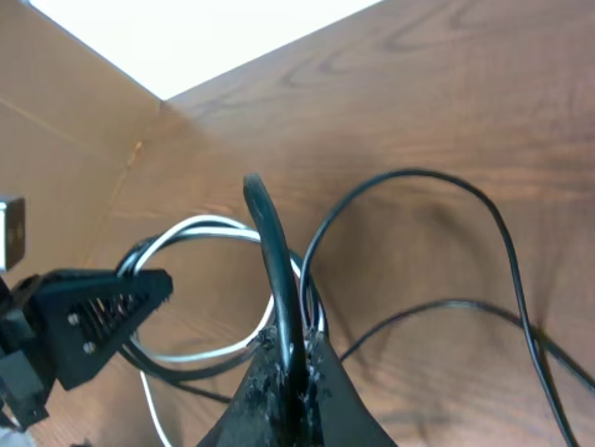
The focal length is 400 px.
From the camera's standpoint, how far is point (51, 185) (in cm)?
87.9

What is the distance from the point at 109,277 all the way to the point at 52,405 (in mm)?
632

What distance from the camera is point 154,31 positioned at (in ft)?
2.726

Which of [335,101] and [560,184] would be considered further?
[335,101]

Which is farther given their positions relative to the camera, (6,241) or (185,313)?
(185,313)

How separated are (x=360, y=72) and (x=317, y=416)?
551 mm

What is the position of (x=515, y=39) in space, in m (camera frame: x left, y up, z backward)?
(-0.220, 0.186, -0.408)

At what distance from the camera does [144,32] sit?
844 millimetres

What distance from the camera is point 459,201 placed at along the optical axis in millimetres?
370

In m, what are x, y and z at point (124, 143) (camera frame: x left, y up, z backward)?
(0.437, 0.202, -1.000)

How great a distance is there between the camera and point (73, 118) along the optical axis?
2.997 ft

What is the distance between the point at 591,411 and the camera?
0.250 metres

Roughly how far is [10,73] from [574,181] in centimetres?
100.9

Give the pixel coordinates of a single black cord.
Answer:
(269,248)

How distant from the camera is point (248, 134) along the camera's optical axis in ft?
2.224

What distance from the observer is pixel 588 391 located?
0.836 feet

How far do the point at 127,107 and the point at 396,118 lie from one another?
783mm

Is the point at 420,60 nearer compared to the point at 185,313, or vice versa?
the point at 420,60
